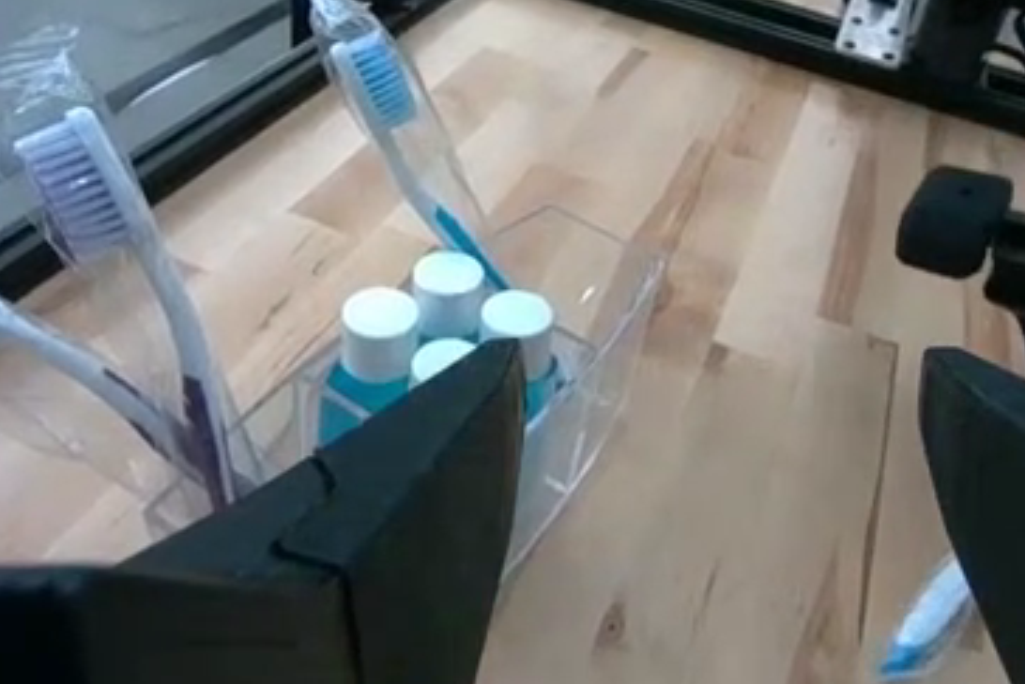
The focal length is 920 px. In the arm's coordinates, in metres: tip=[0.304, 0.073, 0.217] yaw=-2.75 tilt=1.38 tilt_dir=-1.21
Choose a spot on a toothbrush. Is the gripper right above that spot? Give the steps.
Toothbrush: at (99, 209)
Going straight down, the gripper lands: below the picture
Offset right in the picture ≈ -0.116 m
Offset up in the picture ≈ 0.077 m
Picture right, in the arm's axes = (cos(yaw), sin(yaw)) = (cos(-2.75), sin(-2.75)) = (-0.924, -0.382)
Picture up, in the arm's axes = (-sin(yaw), cos(yaw)) = (0.382, -0.924)
Move = offset right * picture right + offset up * picture up = -0.116 * (-0.924, -0.382) + 0.077 * (0.382, -0.924) = (0.137, -0.027) m
New position = tip + move = (0.304, 0.073) + (0.137, -0.027) = (0.441, 0.046) m
Length of the move = sqrt(0.137^2 + (-0.027)^2) = 0.140 m
Lined up (within 0.02 m)? 0.140 >= 0.02, so no
